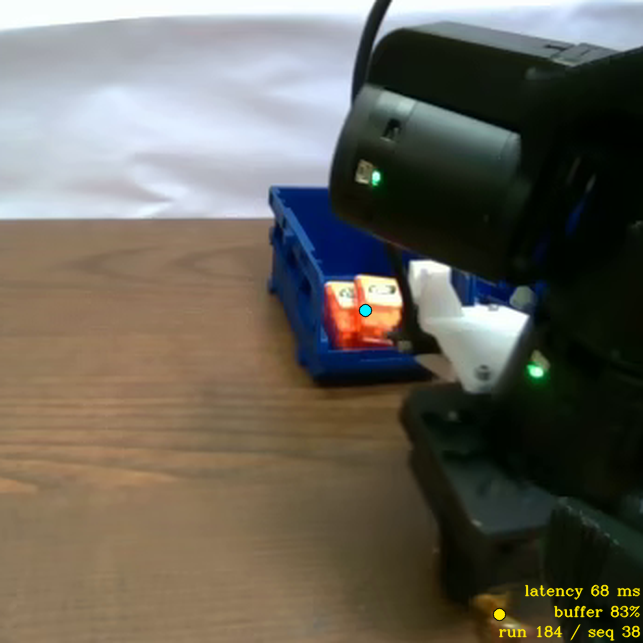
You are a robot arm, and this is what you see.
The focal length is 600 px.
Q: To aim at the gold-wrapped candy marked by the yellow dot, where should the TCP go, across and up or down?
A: Slide 10.5 cm to the right and 15.9 cm down.
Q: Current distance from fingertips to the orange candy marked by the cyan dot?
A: Around 31.3 cm, I'd say.
